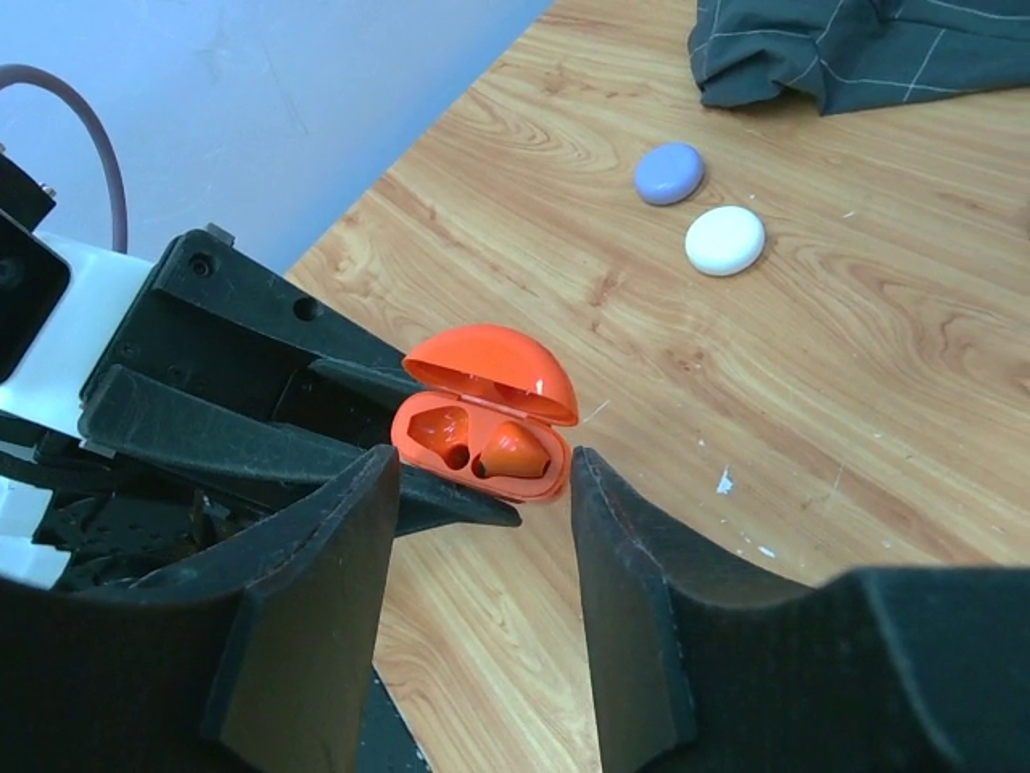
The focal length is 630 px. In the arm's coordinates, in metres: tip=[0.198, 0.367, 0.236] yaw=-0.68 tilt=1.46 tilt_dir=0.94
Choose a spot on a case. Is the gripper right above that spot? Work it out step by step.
Case: at (483, 422)
Where the gripper would land: (511, 489)
Error right in the picture ≈ -0.003 m
Error up in the picture ≈ 0.015 m
Picture right, in the arm's axes = (cos(yaw), sin(yaw)) = (cos(-0.68), sin(-0.68)) = (0.778, -0.629)
Picture up, in the arm's axes = (-sin(yaw), cos(yaw)) = (0.629, 0.778)
Move = error right × picture right + error up × picture up = -0.003 × (0.778, -0.629) + 0.015 × (0.629, 0.778) = (0.007, 0.014) m
New position = tip + move = (0.198, 0.367) + (0.007, 0.014) = (0.205, 0.381) m
Distance to move = √(0.007² + 0.014²) = 0.016 m
Lined up (within 0.02 m)? 0.016 < 0.02, so yes
